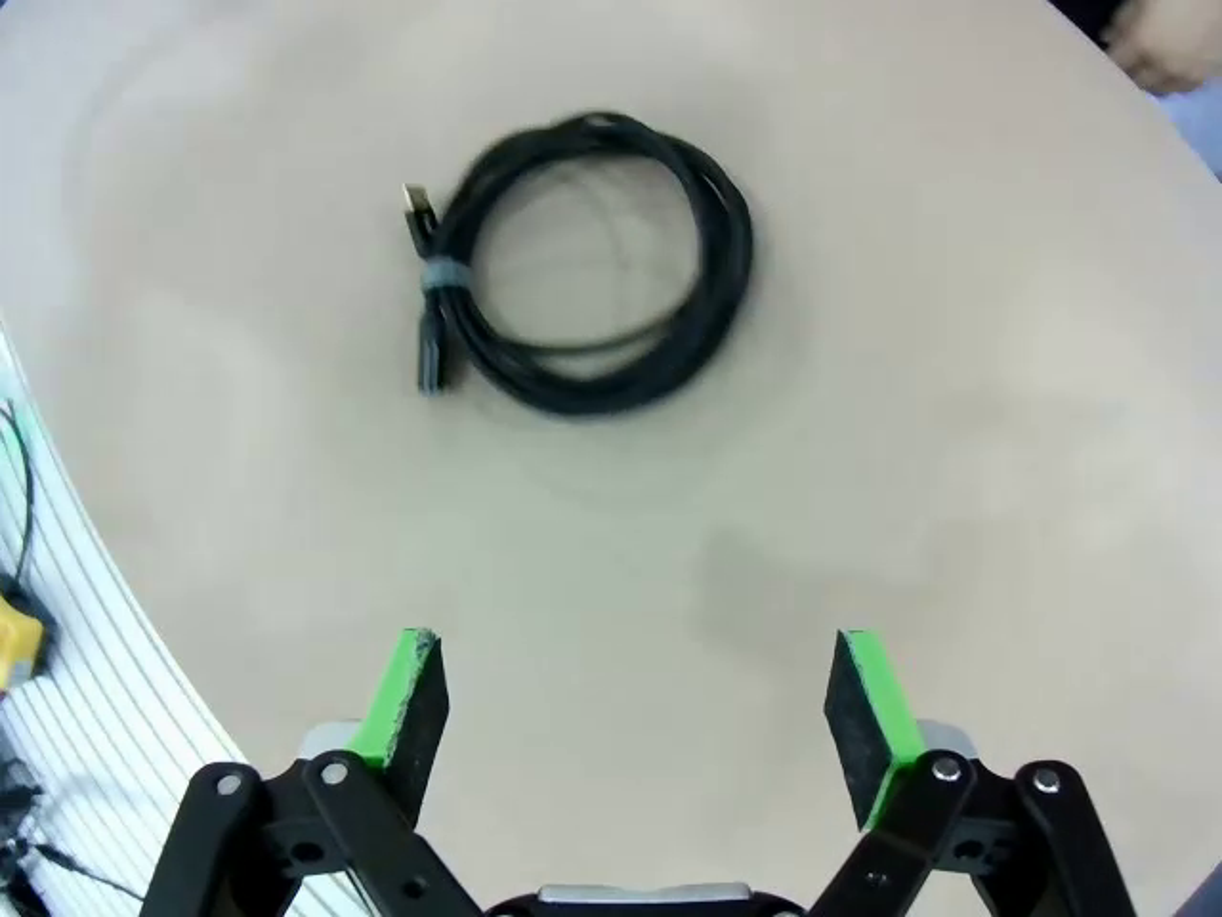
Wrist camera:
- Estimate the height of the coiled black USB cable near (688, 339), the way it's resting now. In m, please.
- 0.022 meters
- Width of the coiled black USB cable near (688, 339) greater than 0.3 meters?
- no
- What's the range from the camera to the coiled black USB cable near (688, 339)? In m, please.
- 0.261 meters
